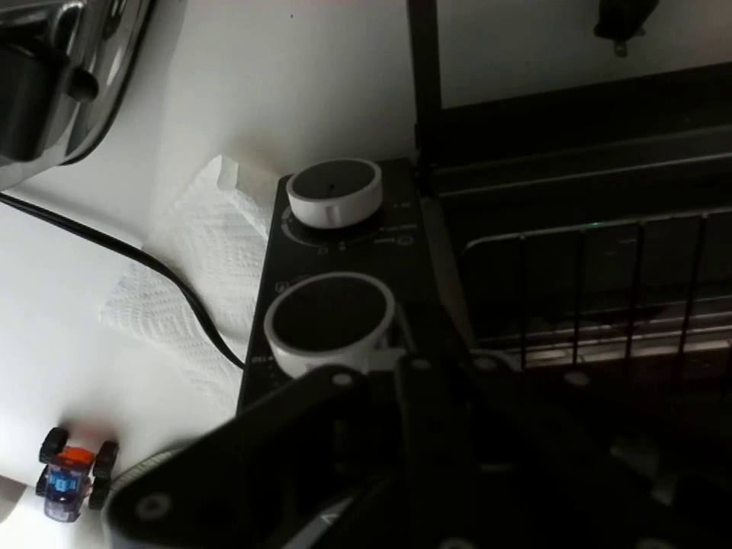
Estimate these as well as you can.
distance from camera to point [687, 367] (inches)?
It's roughly 11.0 inches from the lens.

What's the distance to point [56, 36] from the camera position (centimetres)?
Around 20.4 centimetres.

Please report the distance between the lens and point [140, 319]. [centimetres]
36.3 centimetres, roughly.

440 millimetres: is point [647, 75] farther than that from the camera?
no

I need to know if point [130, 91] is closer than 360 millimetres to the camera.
yes

